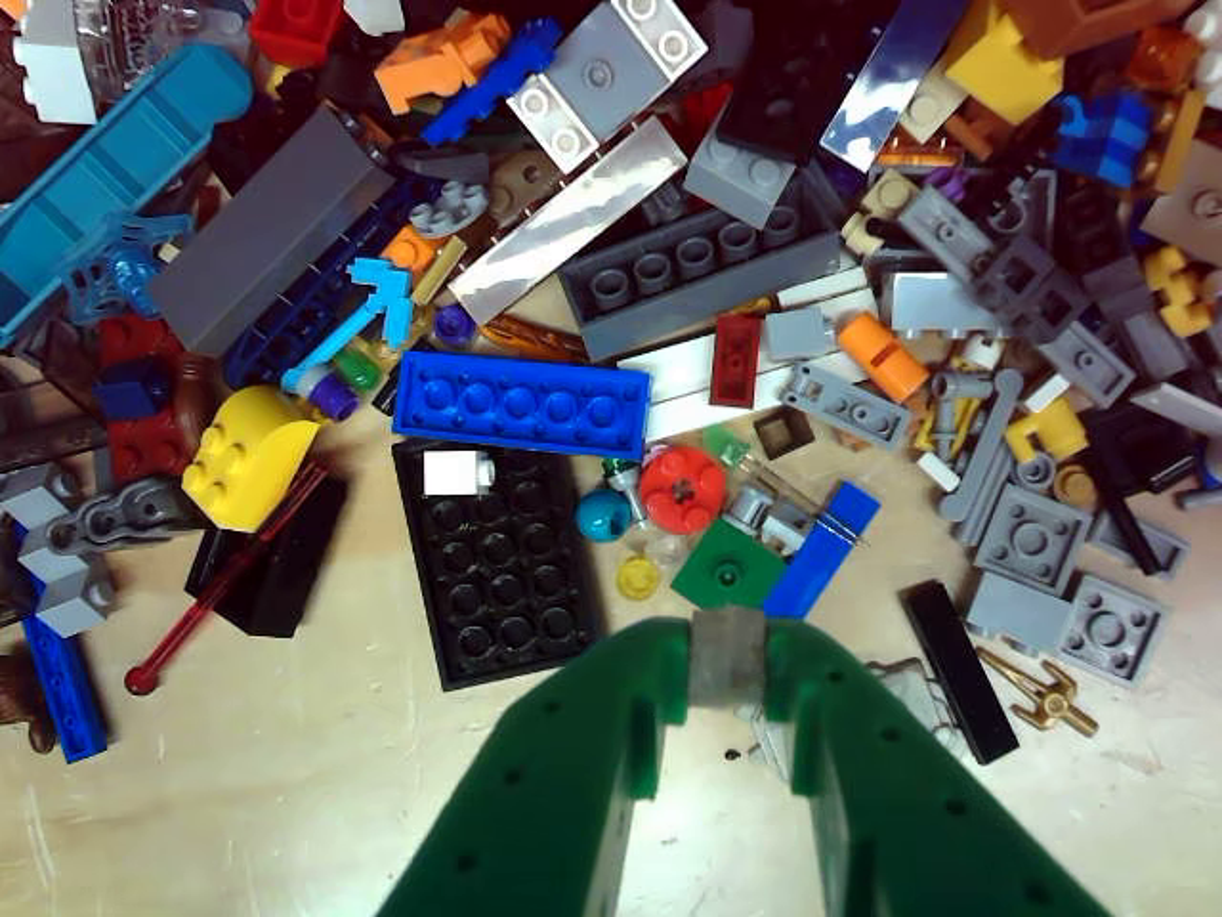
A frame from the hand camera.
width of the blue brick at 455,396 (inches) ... 0.9
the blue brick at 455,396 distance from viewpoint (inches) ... 7.1
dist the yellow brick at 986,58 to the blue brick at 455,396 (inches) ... 5.8
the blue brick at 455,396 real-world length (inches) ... 2.7
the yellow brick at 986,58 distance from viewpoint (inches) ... 5.7
